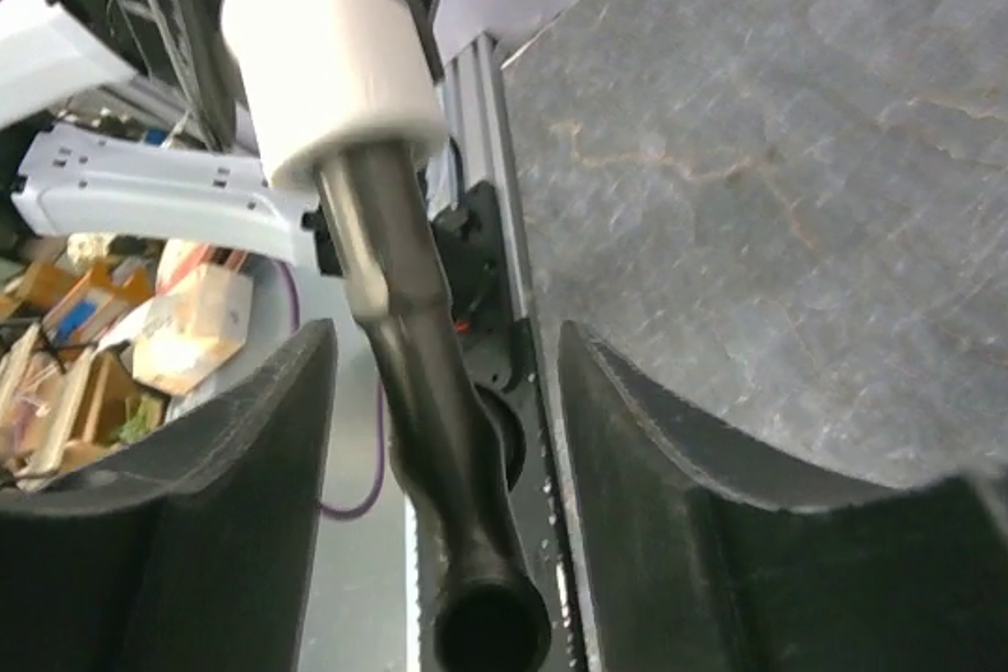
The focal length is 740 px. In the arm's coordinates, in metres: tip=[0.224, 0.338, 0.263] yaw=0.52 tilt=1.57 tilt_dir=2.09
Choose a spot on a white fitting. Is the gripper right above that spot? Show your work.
White fitting: at (323, 47)
Spot straight below the gripper: (896, 578)
Gap right in the image ≈ 0.014 m (as if seen from straight overhead; perspective puts the point's pixel left of the landing spot)
Gap up in the image ≈ 0.037 m
Image right, in the arm's axes = (cos(yaw), sin(yaw)) = (cos(0.52), sin(0.52)) = (0.868, 0.497)
Image up, in the arm's axes = (-sin(yaw), cos(yaw)) = (-0.497, 0.868)
Move = gap right × image right + gap up × image up = 0.014 × (0.868, 0.497) + 0.037 × (-0.497, 0.868) = (-0.006, 0.039) m
Target = tip + move = (0.224, 0.338) + (-0.006, 0.039) = (0.218, 0.377) m
Distance to move = √((-0.006)² + 0.039²) = 0.039 m
Lined up (within 0.02 m)? 0.039 ≥ 0.02, so no
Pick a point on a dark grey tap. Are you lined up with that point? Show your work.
Dark grey tap: at (426, 380)
Spot straight below the gripper: (896, 578)
Gap right in the image ≈ 0.011 m (as if seen from straight overhead; perspective puts the point's pixel left of the landing spot)
Gap up in the image ≈ -0.020 m (as if seen from straight overhead; perspective puts the point's pixel above the landing spot)
Image right, in the arm's axes = (cos(yaw), sin(yaw)) = (cos(0.52), sin(0.52)) = (0.868, 0.497)
Image up, in the arm's axes = (-sin(yaw), cos(yaw)) = (-0.497, 0.868)
Move = gap right × image right + gap up × image up = 0.011 × (0.868, 0.497) + (-0.020) × (-0.497, 0.868) = (0.019, -0.012) m
Target = tip + move = (0.224, 0.338) + (0.019, -0.012) = (0.243, 0.326) m
Distance to move = √(0.019² + (-0.012)²) = 0.022 m
Lined up (within 0.02 m)? 0.022 ≥ 0.02, so no
